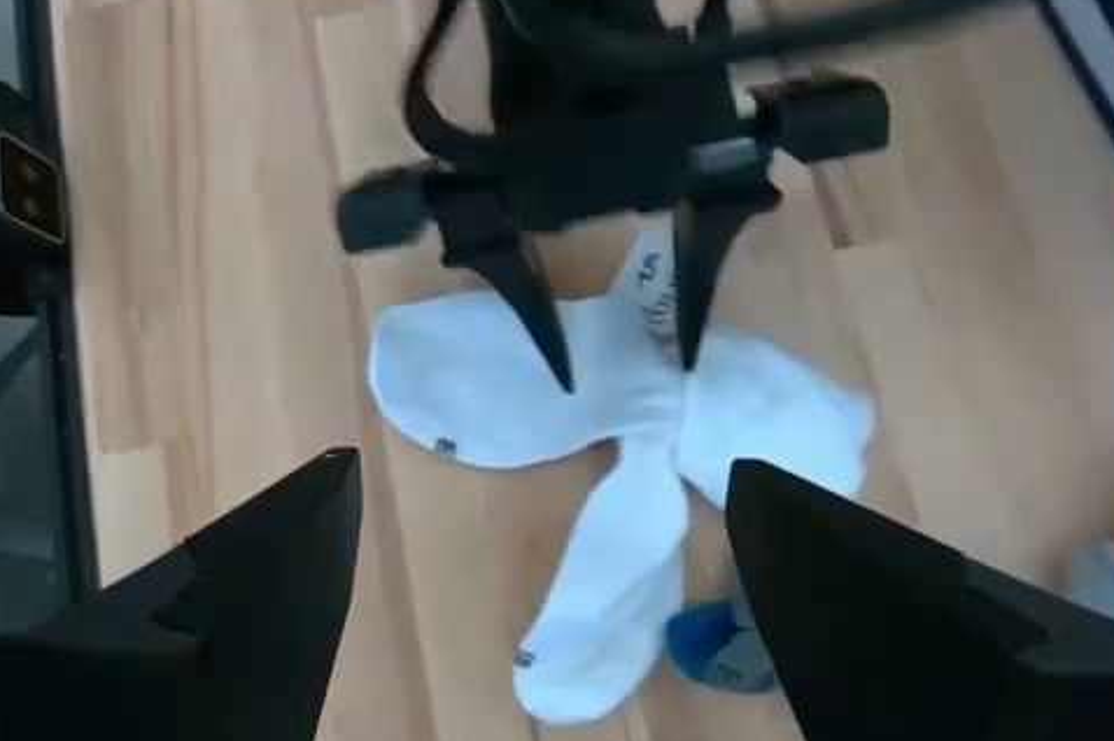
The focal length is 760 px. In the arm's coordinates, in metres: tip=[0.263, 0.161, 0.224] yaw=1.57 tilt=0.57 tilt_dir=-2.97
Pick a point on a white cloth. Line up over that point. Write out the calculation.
White cloth: at (467, 394)
Spot straight below the gripper: (562, 506)
Gap right in the picture ≈ -0.041 m
Gap up in the picture ≈ 0.048 m
Picture right, in the arm's axes = (cos(yaw), sin(yaw)) = (cos(1.57), sin(1.57)) = (0.001, 1.000)
Picture up, in the arm's axes = (-sin(yaw), cos(yaw)) = (-1.000, 0.001)
Move = gap right × picture right + gap up × picture up = -0.041 × (0.001, 1.000) + 0.048 × (-1.000, 0.001) = (-0.048, -0.041) m
Target = tip + move = (0.263, 0.161) + (-0.048, -0.041) = (0.215, 0.120) m
Distance to move = √((-0.048)² + (-0.041)²) = 0.063 m
Lined up to begin with (within 0.02 m)? 0.063 ≥ 0.02, so no
